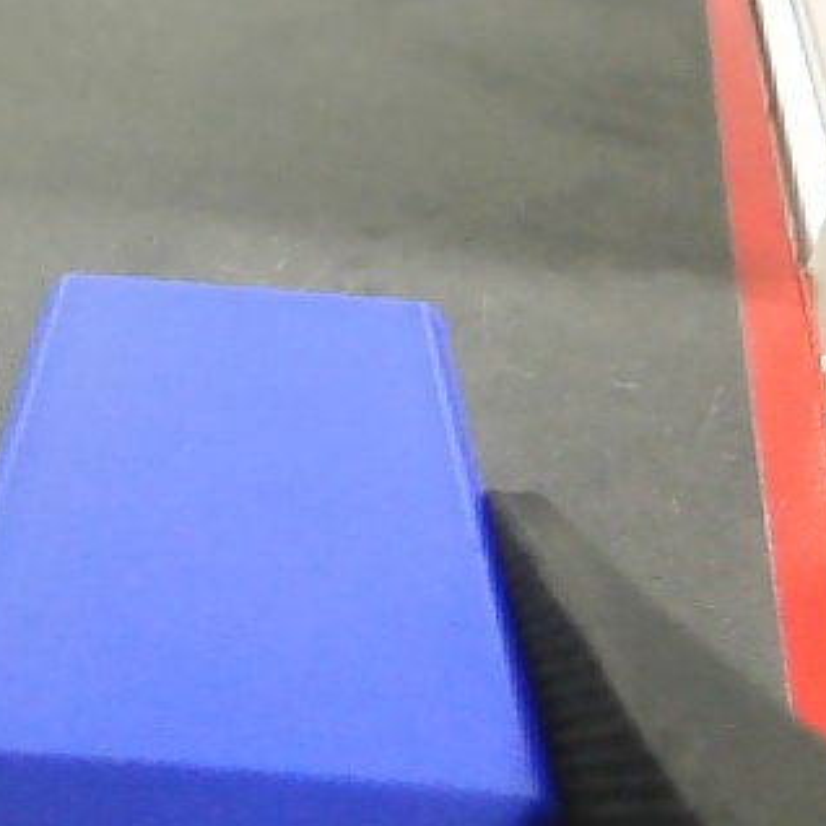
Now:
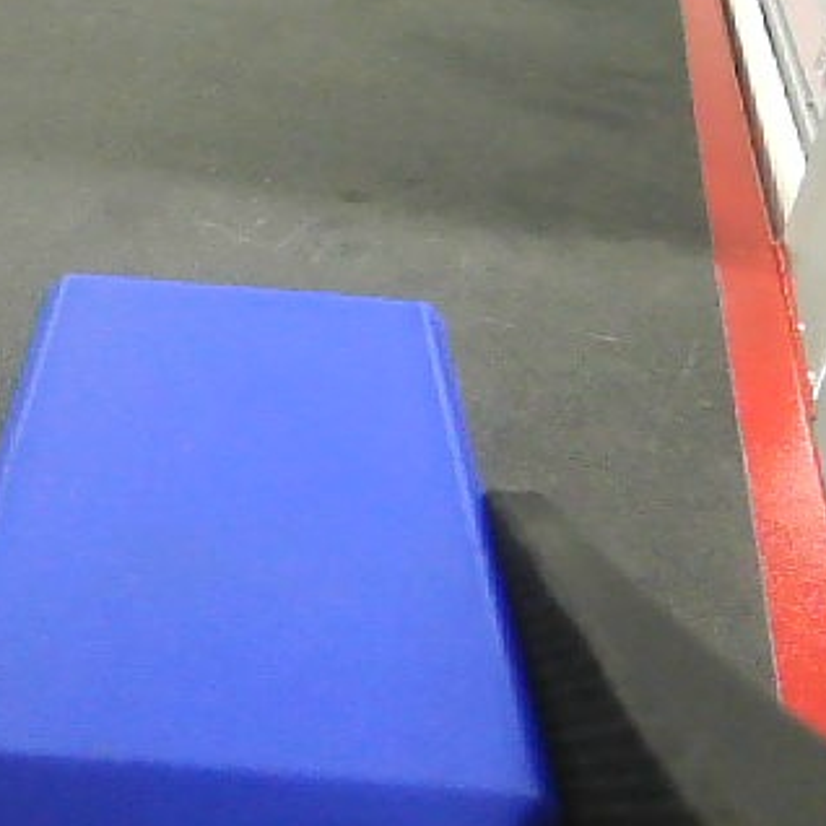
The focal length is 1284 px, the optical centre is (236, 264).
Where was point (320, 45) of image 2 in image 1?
[339, 58]
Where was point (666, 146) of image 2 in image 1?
[690, 164]
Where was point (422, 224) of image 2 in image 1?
[442, 262]
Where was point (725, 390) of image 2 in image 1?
[749, 443]
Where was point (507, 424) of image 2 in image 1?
[529, 487]
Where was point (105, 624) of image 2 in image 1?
moved
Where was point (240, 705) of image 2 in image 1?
moved
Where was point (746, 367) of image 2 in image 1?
[770, 415]
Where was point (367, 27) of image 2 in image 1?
[386, 36]
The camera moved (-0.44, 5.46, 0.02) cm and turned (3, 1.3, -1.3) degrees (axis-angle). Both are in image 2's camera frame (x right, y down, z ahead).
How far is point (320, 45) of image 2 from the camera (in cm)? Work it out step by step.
Match in image 1: (339, 58)
Lens distortion: small
With the camera's turn undone = (339, 58) rotated by (-3, -1.3, 1.3) degrees = (313, 129)
Disparity in y = 129 - 45 = 84 px
Pixels from centre = 129 - 264 = -135 px
Depth = (focal length * move down - pixels from centre * move ahead) / disparity = (1284 * 5.46 - (-135) * 0.02) / 84 = (7010.64 - (-2.7)) / 84 = 7013.34 / 84 = 83.5 cm
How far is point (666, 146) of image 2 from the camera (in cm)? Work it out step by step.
Match in image 1: (690, 164)
Lens distortion: small
With the camera's turn undone = (690, 164) rotated by (-3, -1.3, 1.3) degrees = (658, 242)
Disparity in y = 242 - 146 = 96 px
Pixels from centre = 242 - 264 = -22 px
Depth = (focal length * move down - pixels from centre * move ahead) / disparity = (1284 * 5.46 - (-22) * 0.02) / 96 = (7010.64 - (-0.44)) / 96 = 7011.08 / 96 = 73.0 cm
